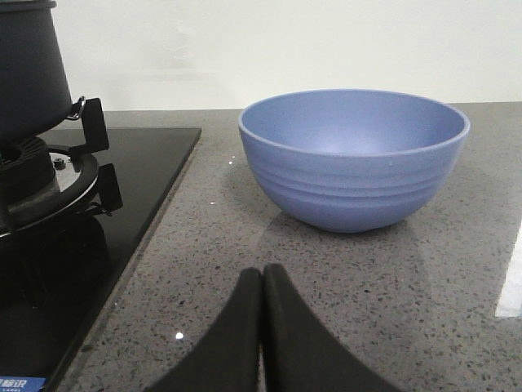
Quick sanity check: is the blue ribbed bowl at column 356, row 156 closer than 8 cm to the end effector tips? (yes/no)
no
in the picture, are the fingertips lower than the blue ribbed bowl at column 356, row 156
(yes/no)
yes
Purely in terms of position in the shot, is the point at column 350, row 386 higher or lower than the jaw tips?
lower
